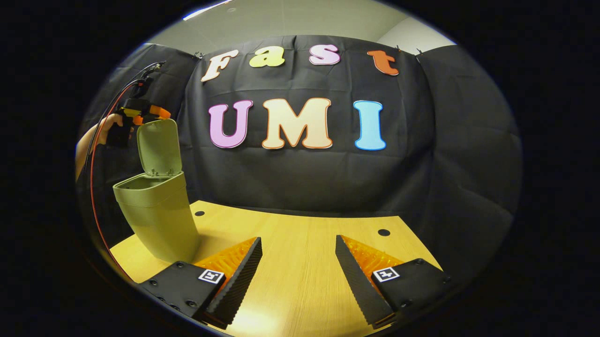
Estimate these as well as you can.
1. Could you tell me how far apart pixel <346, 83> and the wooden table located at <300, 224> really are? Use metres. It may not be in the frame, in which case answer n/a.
0.855
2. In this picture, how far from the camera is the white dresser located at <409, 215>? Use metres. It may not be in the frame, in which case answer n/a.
n/a
